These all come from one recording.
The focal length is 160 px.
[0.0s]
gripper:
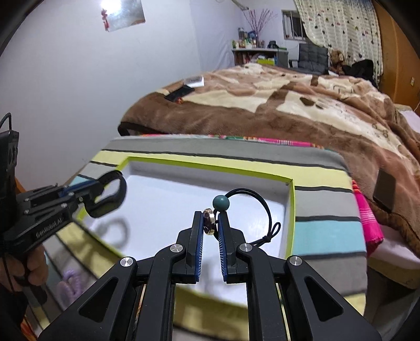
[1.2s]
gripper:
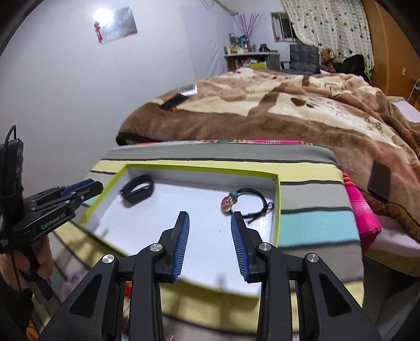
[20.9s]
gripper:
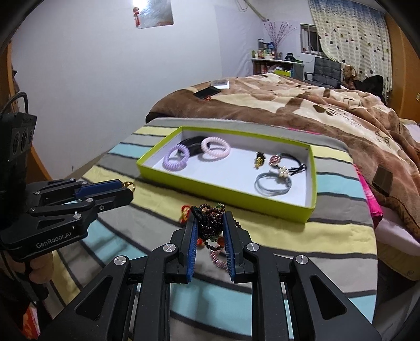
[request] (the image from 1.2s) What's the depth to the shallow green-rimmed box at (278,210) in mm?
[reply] 167mm.
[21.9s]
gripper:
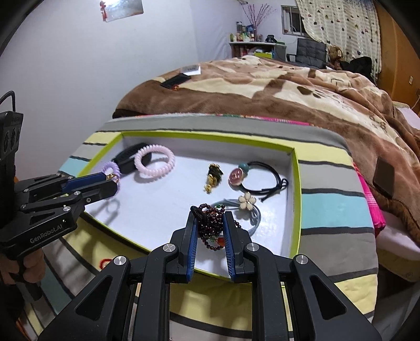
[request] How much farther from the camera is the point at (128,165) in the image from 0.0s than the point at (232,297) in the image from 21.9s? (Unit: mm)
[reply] 176mm.
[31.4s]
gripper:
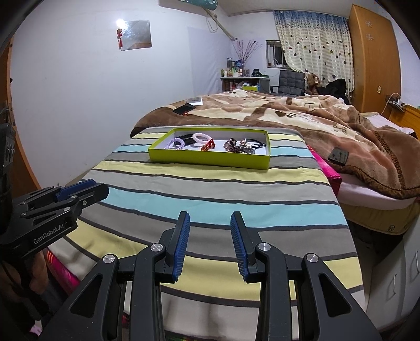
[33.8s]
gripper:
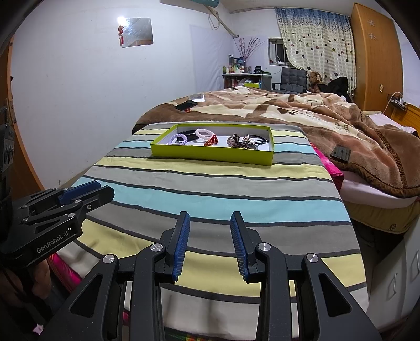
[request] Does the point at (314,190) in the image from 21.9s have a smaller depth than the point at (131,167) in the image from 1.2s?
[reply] Yes.
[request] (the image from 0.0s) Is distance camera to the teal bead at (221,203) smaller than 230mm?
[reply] Yes.
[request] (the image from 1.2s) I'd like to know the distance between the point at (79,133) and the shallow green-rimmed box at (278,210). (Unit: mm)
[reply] 1550mm.
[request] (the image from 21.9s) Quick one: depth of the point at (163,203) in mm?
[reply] 175mm.
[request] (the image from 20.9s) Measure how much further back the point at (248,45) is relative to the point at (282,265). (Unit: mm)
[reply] 1736mm.
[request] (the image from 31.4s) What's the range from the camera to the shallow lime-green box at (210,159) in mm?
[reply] 331mm.
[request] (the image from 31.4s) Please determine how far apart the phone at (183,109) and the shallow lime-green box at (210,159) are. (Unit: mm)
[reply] 819mm.
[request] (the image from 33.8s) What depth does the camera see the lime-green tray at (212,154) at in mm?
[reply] 329mm.
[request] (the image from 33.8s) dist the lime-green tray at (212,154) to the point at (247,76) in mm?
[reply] 2627mm.
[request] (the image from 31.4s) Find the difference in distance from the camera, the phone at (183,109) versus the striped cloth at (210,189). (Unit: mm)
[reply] 738mm.
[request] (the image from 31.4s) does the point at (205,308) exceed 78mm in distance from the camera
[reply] Yes.
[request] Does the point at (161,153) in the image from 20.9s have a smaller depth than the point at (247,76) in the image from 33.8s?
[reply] Yes.
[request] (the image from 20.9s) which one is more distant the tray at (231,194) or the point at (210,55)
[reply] The point at (210,55).
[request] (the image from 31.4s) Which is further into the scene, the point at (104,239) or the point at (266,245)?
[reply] The point at (104,239).
